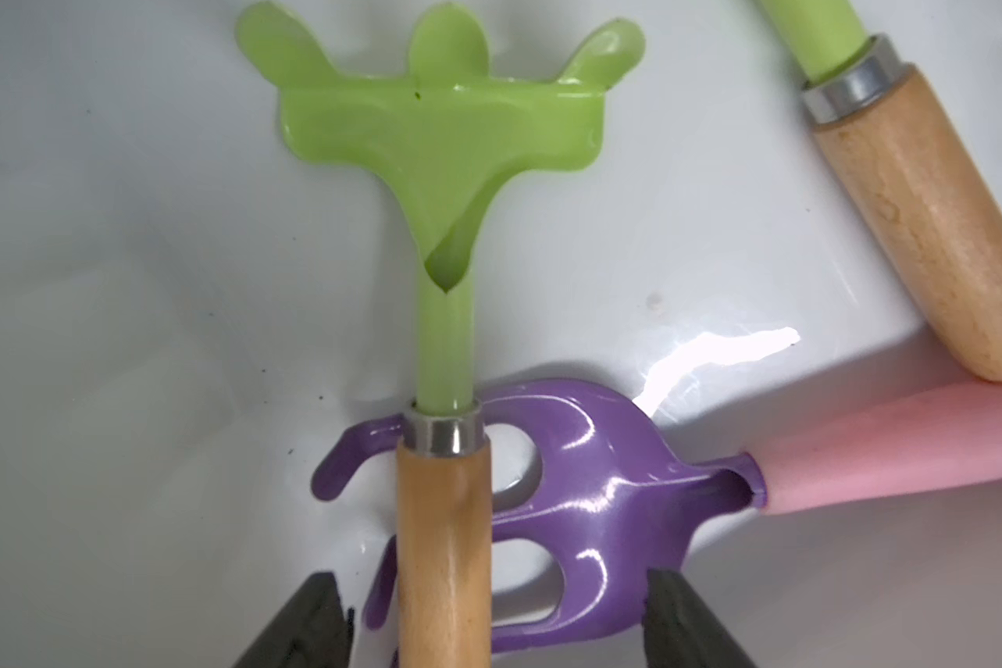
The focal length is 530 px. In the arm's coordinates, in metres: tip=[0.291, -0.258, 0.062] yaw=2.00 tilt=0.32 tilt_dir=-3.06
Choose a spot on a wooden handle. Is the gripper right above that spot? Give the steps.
Wooden handle: at (445, 565)
Going straight down, the gripper lands at: (483, 523)
Gap right in the picture ≈ -0.009 m
Gap up in the picture ≈ -0.008 m
Picture right, in the arm's axes = (cos(yaw), sin(yaw)) = (cos(2.00), sin(2.00)) = (-0.416, 0.909)
Picture up, in the arm's axes = (-sin(yaw), cos(yaw)) = (-0.909, -0.416)
Move = gap right × picture right + gap up × picture up = -0.009 × (-0.416, 0.909) + (-0.008) × (-0.909, -0.416) = (0.011, -0.005) m
New position = tip + move = (0.291, -0.258) + (0.011, -0.005) = (0.302, -0.263) m
Length of the move = √(0.011² + (-0.005)²) = 0.012 m
Lined up (within 0.02 m)? 0.012 < 0.02, so yes
